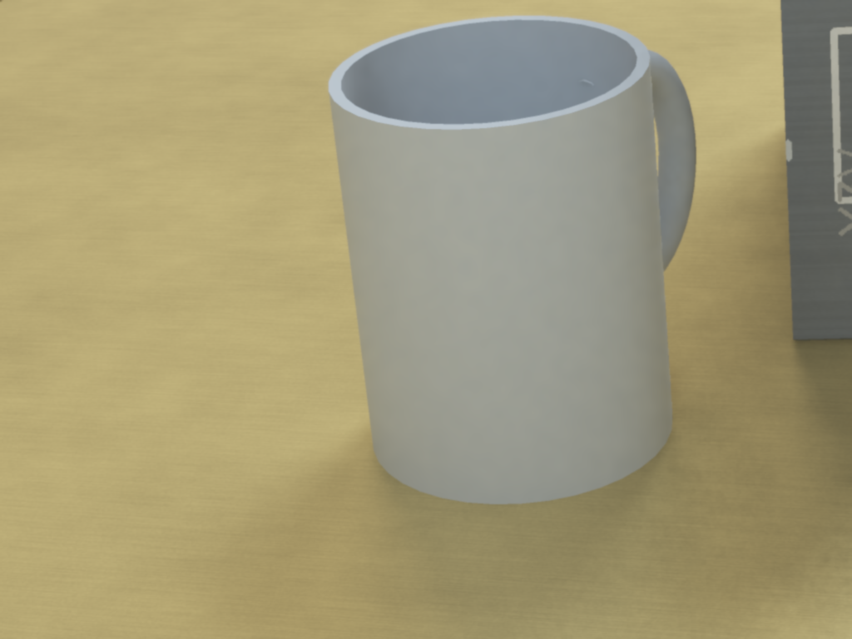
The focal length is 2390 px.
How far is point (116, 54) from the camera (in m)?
0.91
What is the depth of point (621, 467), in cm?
57.9
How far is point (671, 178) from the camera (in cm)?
62.9
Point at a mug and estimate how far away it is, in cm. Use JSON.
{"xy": [513, 250], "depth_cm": 54.6}
